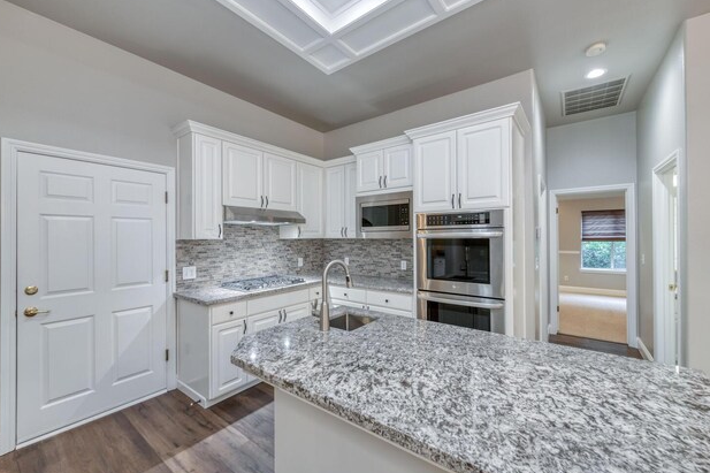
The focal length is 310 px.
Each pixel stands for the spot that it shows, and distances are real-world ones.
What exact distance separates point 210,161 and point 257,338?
6.56ft

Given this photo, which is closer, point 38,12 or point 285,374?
point 285,374

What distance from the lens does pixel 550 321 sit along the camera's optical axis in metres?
4.72

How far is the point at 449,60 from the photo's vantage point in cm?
276

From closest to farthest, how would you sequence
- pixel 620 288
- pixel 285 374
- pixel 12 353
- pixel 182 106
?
1. pixel 285 374
2. pixel 12 353
3. pixel 182 106
4. pixel 620 288

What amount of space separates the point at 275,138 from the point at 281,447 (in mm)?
3394

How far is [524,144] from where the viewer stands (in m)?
2.98

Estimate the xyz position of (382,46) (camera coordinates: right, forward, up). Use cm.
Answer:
(22, 248, 153)

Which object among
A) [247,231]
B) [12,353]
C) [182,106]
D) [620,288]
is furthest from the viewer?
[620,288]

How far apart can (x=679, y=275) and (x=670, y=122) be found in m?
1.34

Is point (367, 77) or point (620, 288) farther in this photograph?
point (620, 288)

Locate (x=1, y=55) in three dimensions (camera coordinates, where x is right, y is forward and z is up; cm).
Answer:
(-242, 207, 123)

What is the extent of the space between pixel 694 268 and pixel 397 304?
90.1 inches

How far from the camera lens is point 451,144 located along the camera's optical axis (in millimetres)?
2742

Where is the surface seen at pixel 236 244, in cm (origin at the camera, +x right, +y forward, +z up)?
(-133, 343, -9)

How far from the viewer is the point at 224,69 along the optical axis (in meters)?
2.88

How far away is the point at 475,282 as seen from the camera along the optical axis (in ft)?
8.54

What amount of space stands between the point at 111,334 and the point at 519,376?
118 inches

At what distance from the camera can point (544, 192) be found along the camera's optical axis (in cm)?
436

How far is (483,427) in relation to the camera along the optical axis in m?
0.84

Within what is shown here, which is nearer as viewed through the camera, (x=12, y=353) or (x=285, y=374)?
(x=285, y=374)

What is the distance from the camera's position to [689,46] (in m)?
2.33

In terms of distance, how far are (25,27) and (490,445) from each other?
11.9ft
